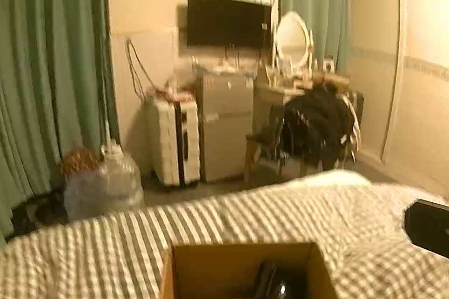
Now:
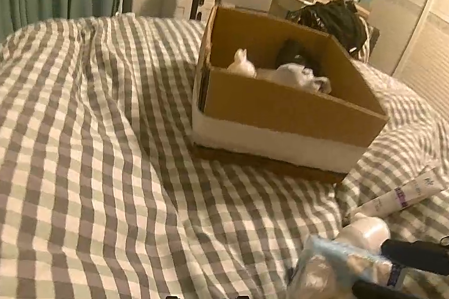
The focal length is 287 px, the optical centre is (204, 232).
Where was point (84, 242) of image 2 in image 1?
out of view
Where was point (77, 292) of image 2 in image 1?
out of view
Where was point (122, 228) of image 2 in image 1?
out of view
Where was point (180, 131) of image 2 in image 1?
out of view
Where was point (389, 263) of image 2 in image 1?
out of view
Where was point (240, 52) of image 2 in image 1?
out of view
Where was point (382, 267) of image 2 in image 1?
out of view
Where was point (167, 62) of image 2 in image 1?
out of view
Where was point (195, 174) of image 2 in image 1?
out of view
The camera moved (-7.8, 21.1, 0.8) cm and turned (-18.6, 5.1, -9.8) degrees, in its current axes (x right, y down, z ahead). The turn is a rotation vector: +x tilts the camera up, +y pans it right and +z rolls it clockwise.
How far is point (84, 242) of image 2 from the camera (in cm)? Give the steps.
In image 1: out of view, so can't triangulate
Depth by eye ≈ 15.6 cm
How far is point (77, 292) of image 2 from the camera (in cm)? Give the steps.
In image 1: out of view, so can't triangulate
Depth by eye ≈ 12.5 cm
